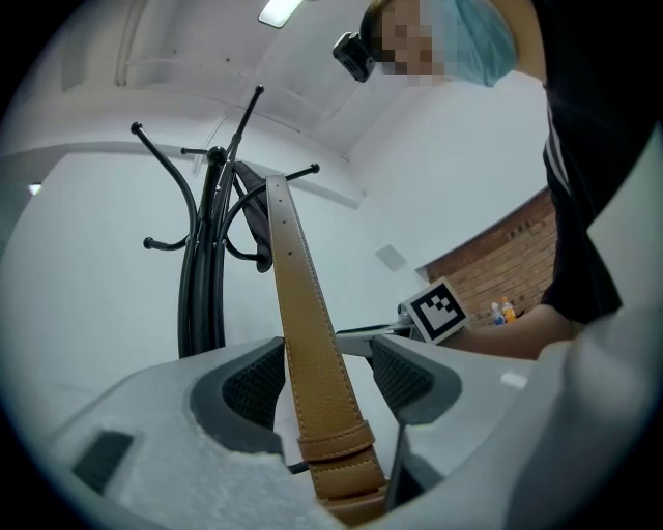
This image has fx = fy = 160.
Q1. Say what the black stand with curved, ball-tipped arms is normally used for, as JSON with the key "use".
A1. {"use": "hanging coats, hats and bags"}

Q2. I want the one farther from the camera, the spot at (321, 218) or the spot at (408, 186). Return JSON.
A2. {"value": "spot at (408, 186)"}

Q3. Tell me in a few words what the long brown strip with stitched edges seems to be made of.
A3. Leather or imitation leather

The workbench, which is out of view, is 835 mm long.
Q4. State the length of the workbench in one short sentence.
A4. The workbench is 835 mm long.

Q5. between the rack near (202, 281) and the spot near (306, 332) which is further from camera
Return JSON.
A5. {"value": "rack"}

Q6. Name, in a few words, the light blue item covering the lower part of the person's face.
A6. A disposable face mask

